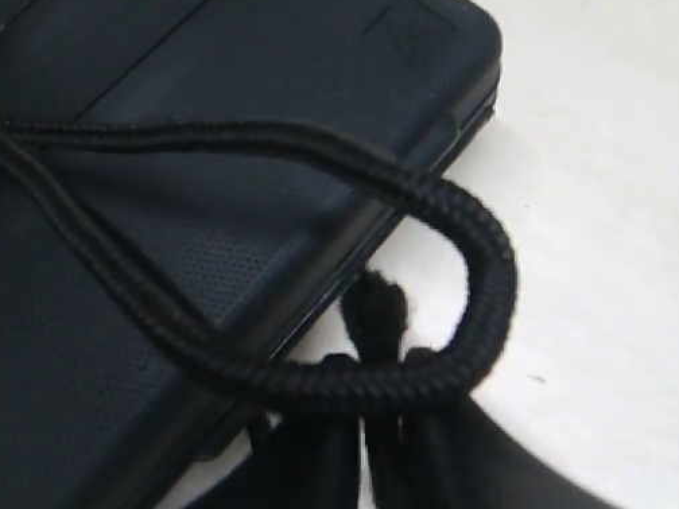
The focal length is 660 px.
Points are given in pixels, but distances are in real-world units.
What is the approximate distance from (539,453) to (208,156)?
132 millimetres

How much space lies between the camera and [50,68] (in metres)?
0.19

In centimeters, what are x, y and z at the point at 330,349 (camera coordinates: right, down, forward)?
(-0.3, 3.1, 21.7)

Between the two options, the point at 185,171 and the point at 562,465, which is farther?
the point at 562,465

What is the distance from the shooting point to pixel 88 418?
158 millimetres

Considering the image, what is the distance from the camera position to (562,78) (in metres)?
0.24

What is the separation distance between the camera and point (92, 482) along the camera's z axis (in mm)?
154

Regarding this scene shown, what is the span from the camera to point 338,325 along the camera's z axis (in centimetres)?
21.9

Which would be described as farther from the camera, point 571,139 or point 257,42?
point 571,139

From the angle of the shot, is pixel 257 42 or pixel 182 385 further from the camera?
pixel 257 42

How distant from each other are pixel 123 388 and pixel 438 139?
10.3cm

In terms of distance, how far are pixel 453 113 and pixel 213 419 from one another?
105 millimetres

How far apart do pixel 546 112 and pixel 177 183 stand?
0.14 m

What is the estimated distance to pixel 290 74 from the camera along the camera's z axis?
18.2 cm

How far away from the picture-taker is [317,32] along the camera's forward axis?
18.6cm

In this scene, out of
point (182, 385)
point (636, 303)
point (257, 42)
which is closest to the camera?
point (182, 385)

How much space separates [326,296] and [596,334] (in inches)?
3.49

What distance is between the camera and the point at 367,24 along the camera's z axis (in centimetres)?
18.6

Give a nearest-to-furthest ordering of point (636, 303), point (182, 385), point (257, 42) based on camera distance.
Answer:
point (182, 385)
point (257, 42)
point (636, 303)

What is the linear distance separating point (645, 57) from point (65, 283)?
209 mm

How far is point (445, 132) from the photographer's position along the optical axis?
18.2cm

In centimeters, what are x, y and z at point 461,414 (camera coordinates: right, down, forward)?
(1.8, 2.4, 10.0)

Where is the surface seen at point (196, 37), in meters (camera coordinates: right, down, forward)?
(-0.040, -0.061, 0.188)
